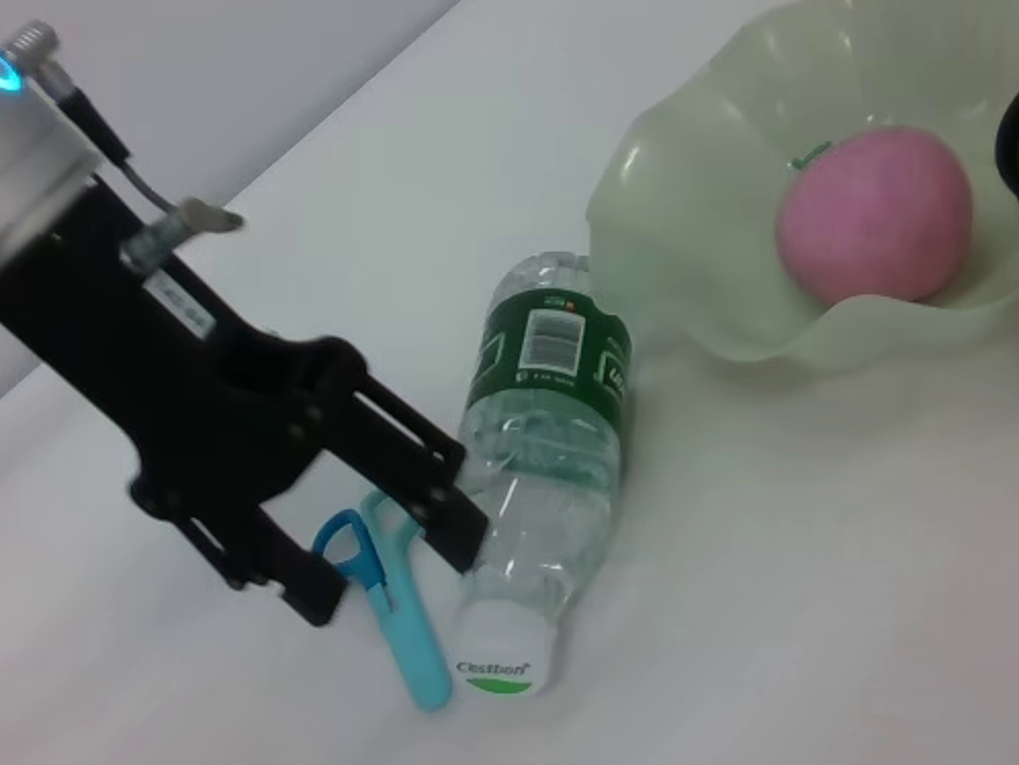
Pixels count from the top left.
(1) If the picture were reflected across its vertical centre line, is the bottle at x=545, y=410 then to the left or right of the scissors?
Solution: left
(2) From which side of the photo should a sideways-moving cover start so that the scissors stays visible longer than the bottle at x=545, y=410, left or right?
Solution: right
